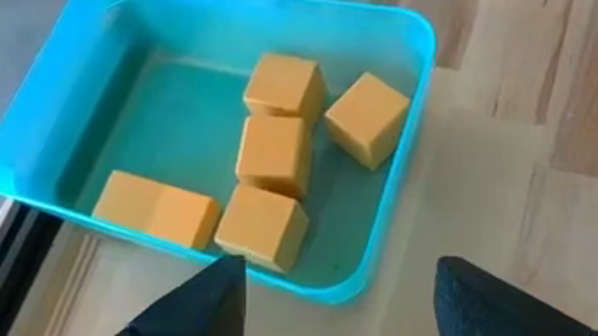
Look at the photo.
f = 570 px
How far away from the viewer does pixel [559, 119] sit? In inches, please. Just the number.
11.0
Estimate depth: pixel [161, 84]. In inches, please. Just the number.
13.4
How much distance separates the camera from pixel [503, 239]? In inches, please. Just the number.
10.2
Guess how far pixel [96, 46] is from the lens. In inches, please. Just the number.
12.3
